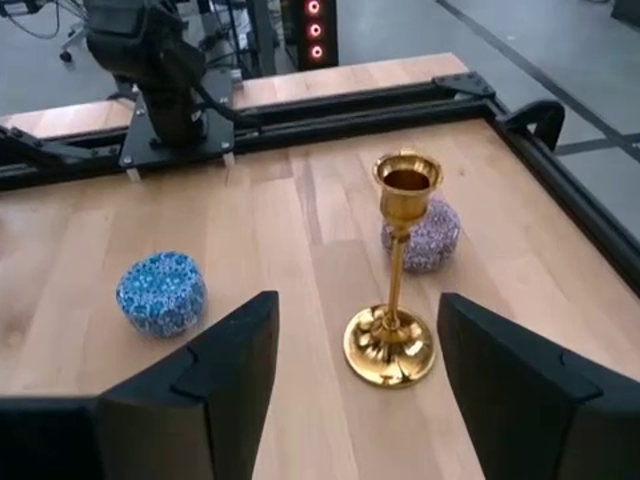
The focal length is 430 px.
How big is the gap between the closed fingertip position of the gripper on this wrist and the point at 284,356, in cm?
22.2

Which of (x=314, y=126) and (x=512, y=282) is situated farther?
(x=314, y=126)

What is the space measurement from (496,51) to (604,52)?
23.71 inches

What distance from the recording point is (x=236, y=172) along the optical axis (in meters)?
0.480

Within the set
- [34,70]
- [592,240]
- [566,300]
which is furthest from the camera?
[34,70]

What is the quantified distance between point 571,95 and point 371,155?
2178 millimetres

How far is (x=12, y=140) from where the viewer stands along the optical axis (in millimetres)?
452

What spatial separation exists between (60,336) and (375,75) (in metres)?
0.508

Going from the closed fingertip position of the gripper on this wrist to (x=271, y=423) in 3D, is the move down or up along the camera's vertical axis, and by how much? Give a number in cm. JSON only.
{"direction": "down", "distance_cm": 10.2}

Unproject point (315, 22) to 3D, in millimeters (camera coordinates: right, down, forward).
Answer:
(-24, -1169, 2308)

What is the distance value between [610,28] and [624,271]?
10.397 ft

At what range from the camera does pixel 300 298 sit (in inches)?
13.92

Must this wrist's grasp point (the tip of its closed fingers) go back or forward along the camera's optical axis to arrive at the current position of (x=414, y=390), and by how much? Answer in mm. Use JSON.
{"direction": "forward", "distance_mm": 183}

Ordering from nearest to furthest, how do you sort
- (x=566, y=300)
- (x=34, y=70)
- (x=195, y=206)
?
1. (x=566, y=300)
2. (x=195, y=206)
3. (x=34, y=70)

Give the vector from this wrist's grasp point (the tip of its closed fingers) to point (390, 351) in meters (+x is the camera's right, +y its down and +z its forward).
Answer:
(0.038, 0.060, 0.195)

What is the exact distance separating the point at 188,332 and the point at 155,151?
0.233 metres

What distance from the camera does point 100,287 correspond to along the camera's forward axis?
0.378 metres

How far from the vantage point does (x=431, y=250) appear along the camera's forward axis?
0.336 meters

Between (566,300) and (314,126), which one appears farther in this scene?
(314,126)

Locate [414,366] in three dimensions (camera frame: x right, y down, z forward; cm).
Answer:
(6.5, 8.7, 29.9)

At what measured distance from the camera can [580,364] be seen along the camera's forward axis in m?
0.069

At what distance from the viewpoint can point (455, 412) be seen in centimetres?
28.0

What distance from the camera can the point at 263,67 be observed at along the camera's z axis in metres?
1.759

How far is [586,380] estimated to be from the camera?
0.064 m

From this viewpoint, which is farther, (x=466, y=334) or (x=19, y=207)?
(x=19, y=207)

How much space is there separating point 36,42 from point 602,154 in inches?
142.26

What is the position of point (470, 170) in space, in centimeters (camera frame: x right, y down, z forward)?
(15.8, -7.4, 45.4)
